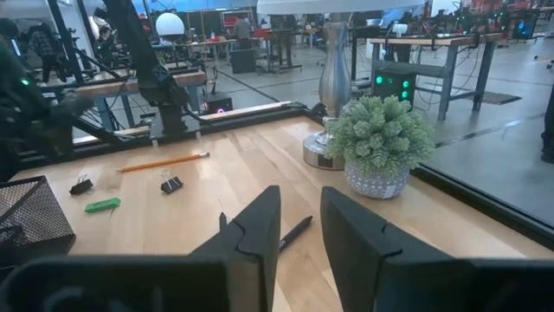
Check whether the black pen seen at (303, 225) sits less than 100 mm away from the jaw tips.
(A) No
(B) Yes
(A) No

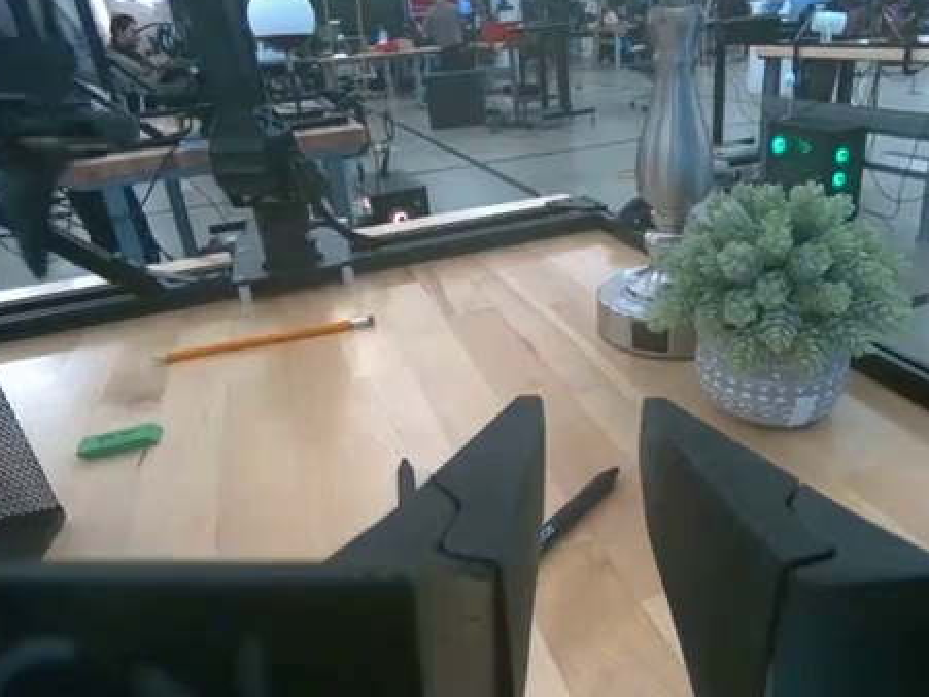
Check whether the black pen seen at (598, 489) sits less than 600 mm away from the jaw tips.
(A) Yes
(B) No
(A) Yes

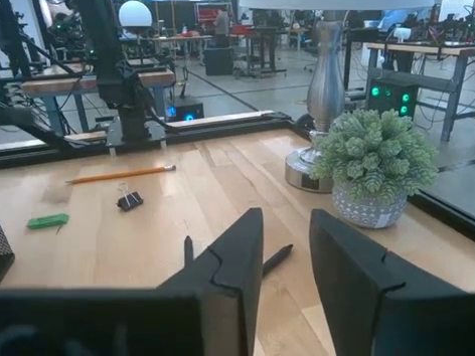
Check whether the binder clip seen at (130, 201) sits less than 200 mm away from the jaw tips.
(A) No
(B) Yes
(A) No

